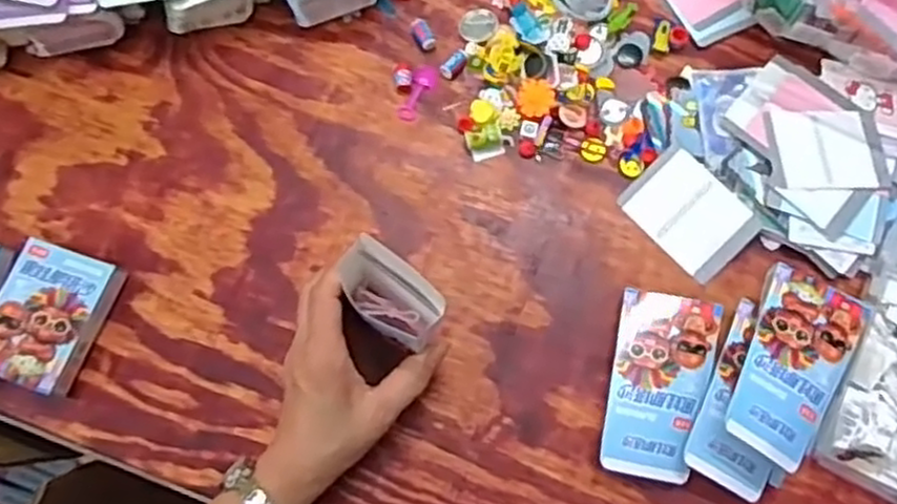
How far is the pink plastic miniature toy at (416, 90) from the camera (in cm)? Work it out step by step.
Edges: (428, 66), (407, 120)
True size ≈ 4.5 cm
Size in the image = √((428 - 407)² + (120 - 66)²) = 58 px
Focal length ≈ 770 px
Distance = focal length × true size / size in the image = 770 × 4.5 / 58 = 59.7 cm
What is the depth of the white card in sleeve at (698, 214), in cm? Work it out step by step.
Edges: (645, 170), (735, 256)
True size ≈ 9.2 cm
Size in the image = √((735 - 645)² + (256 - 170)²) = 124 px
Distance = focal length × true size / size in the image = 770 × 9.2 / 124 = 57.1 cm
